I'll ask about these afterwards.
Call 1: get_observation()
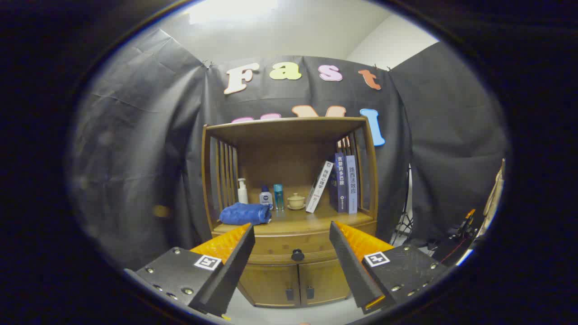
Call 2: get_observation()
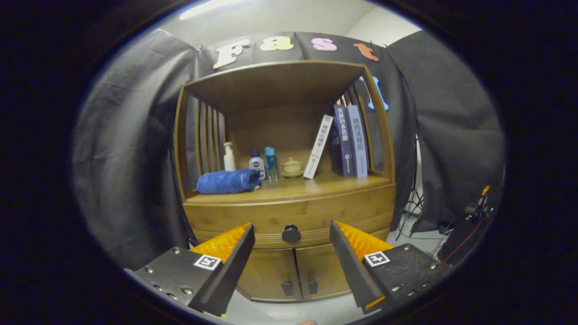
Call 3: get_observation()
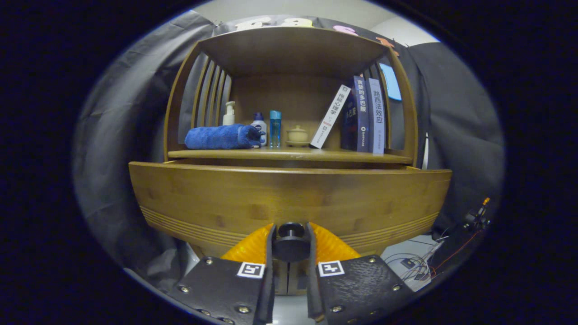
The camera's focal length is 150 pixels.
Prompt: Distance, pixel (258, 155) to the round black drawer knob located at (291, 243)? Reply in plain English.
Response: Looks like 168 mm.

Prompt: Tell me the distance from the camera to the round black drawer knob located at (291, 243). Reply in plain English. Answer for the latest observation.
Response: Maybe 111 mm.

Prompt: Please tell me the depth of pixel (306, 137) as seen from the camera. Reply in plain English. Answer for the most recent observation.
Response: 492 mm.

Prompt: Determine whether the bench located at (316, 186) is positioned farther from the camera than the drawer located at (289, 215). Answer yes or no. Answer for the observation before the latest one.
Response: yes

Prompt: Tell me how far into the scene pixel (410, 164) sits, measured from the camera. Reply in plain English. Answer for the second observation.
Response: Estimated at 796 mm.

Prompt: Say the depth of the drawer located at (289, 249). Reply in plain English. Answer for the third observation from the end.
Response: Around 383 mm.

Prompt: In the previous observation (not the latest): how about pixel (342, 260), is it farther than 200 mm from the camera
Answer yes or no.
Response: no

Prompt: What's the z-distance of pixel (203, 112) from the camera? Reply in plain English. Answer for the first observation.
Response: Roughly 817 mm from the viewpoint.

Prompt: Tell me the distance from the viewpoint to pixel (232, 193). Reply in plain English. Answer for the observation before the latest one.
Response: 366 mm or so.

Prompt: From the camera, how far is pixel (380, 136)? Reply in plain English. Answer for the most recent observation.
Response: Close to 336 mm.

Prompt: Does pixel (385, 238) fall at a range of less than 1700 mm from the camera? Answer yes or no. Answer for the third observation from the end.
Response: yes

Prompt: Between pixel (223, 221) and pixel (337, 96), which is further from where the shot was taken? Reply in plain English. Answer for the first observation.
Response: The farther one is pixel (337, 96).

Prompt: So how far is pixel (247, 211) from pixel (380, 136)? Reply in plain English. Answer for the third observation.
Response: About 372 mm apart.

